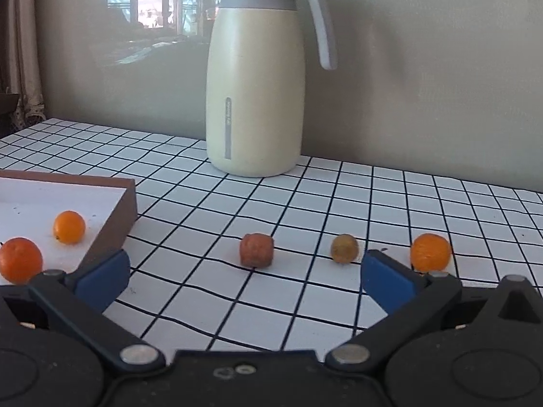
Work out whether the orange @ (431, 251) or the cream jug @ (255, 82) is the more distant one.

cream jug

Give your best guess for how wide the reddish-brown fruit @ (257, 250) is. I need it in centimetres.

3.0

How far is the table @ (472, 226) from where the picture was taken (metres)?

0.358

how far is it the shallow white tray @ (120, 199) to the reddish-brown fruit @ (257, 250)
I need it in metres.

0.132

